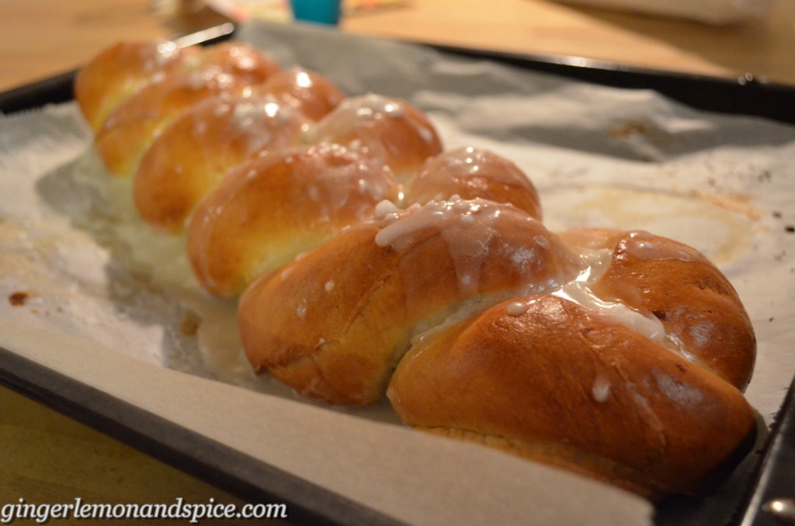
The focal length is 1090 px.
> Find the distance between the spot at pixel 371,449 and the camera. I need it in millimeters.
311 millimeters or so.
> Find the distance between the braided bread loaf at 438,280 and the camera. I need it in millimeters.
379 millimeters or so.
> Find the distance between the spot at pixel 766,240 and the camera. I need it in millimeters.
515 millimeters or so.
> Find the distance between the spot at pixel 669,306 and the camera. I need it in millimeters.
367 millimeters or so.
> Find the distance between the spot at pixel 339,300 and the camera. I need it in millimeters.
391 millimeters or so.
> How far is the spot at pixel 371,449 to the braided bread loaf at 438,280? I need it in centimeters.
I get 8.6 centimeters.
